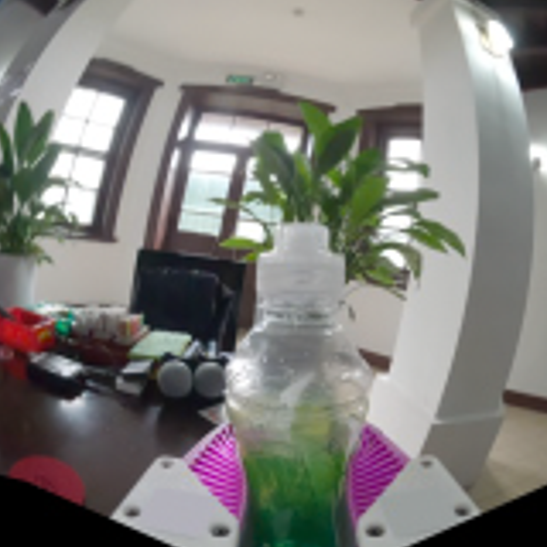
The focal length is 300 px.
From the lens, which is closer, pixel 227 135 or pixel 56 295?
pixel 56 295

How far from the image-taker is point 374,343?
121.41 inches

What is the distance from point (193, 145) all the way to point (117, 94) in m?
1.338

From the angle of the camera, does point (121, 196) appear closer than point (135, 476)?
No

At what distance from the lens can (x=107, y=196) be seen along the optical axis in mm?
3144

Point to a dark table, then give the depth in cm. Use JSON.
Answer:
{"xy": [63, 394], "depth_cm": 31.5}

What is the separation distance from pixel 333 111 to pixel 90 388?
12.376 ft

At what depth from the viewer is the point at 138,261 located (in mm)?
1101

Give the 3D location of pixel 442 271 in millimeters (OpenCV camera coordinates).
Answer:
(675, -17, 1063)

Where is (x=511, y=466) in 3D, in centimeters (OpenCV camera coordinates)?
(134.2, 107.6, 97.7)

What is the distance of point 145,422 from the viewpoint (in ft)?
1.050

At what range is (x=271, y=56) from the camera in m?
2.801

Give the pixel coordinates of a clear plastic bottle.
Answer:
[295, 394]

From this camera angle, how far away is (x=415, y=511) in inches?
2.22

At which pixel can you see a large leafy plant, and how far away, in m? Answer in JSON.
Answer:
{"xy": [370, 196], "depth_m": 0.470}

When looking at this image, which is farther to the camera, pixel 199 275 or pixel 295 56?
pixel 295 56

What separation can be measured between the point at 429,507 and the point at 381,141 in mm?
3959

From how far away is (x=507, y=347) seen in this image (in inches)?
35.87

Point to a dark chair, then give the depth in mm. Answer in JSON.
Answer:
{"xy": [189, 285], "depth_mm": 948}

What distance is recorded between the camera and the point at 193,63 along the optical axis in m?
3.073

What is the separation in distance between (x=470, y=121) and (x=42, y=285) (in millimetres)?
3818
